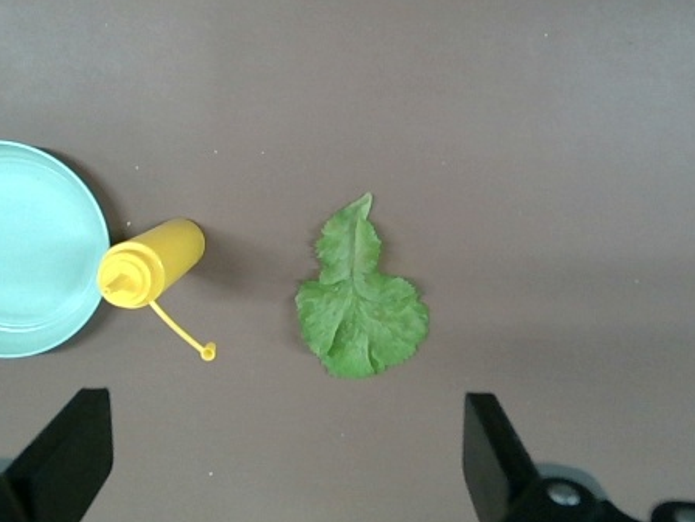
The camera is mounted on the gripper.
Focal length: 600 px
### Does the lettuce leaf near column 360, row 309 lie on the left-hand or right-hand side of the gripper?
right

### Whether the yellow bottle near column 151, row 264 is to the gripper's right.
no

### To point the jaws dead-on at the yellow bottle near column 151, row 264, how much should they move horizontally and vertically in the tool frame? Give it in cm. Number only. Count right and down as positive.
[-11.3, 2.4]

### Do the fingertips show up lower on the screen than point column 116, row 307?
yes

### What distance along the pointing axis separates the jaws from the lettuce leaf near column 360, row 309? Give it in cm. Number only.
38.0

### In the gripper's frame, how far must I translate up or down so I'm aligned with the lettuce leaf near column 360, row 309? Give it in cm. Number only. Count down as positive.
9.7

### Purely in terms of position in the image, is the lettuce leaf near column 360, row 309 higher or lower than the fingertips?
higher

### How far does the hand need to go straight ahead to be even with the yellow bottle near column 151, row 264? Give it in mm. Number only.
254

